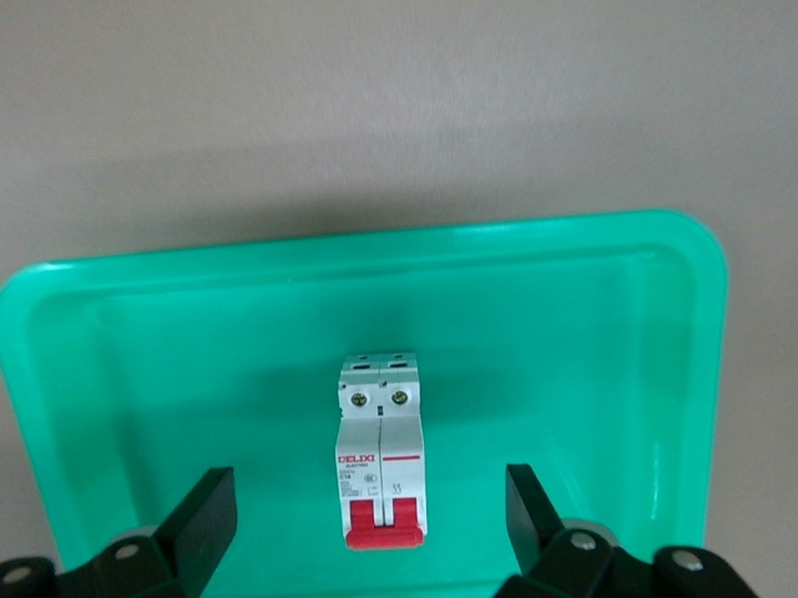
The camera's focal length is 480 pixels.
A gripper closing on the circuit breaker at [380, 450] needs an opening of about thirty-four millimetres.
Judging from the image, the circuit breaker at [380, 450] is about eighty-six millimetres long.
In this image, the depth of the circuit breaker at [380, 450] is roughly one hundred ninety millimetres.
